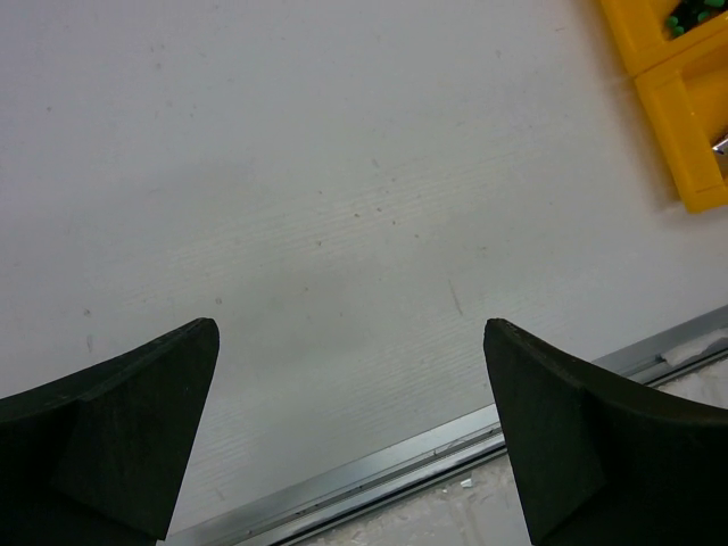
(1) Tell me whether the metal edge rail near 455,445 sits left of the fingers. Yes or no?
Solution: no
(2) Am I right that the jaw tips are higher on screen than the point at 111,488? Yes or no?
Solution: Yes.
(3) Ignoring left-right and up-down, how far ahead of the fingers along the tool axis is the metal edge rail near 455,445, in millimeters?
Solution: I'd say 34 mm.
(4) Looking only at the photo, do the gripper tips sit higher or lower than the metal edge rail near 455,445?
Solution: In the photo, the gripper tips appear higher than the metal edge rail near 455,445.
